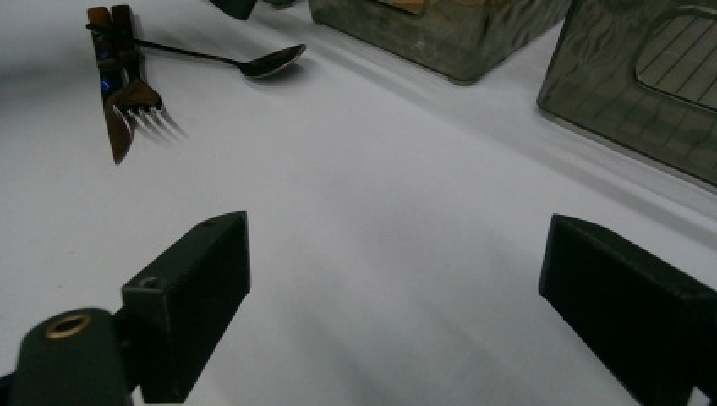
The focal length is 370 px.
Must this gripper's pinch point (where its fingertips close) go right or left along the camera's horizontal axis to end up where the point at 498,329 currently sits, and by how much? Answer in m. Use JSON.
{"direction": "right", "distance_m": 0.039}

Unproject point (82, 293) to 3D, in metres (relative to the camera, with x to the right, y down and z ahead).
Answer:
(-0.112, 0.037, 0.148)

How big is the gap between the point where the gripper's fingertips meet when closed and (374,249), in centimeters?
4.0

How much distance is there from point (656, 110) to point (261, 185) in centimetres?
17.7

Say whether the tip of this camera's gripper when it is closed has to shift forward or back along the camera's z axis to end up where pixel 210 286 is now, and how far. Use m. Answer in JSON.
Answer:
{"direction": "back", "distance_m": 0.039}

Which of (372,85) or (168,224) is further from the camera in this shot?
(372,85)

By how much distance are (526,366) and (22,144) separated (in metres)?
0.287

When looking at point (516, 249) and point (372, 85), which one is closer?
point (516, 249)

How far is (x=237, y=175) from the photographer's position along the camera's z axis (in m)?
0.185

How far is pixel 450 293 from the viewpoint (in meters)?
0.135

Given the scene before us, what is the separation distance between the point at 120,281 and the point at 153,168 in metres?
0.068

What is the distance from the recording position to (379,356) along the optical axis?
12.3 cm

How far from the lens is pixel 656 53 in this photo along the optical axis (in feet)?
0.467

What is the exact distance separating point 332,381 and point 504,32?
20.3 cm

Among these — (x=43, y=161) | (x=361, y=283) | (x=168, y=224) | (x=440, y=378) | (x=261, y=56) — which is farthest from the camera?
(x=261, y=56)

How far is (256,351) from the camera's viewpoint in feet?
0.419

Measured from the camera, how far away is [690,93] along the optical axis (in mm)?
142

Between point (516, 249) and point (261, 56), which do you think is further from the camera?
point (261, 56)

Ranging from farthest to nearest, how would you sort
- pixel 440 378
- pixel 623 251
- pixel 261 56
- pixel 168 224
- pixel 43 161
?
1. pixel 261 56
2. pixel 43 161
3. pixel 168 224
4. pixel 440 378
5. pixel 623 251

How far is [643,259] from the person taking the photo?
6.9 centimetres

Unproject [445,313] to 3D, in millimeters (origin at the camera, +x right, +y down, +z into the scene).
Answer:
(31, 39, 130)

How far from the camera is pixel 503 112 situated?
0.650ft

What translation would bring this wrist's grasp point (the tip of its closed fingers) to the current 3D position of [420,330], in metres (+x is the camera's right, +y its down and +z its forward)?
(0.013, 0.038, 0.015)

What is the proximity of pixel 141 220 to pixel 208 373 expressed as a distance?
85 mm

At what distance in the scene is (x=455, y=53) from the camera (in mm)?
206

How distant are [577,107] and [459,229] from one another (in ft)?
0.295

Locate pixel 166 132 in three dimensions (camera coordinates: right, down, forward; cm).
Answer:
(-11.1, -4.1, 21.2)
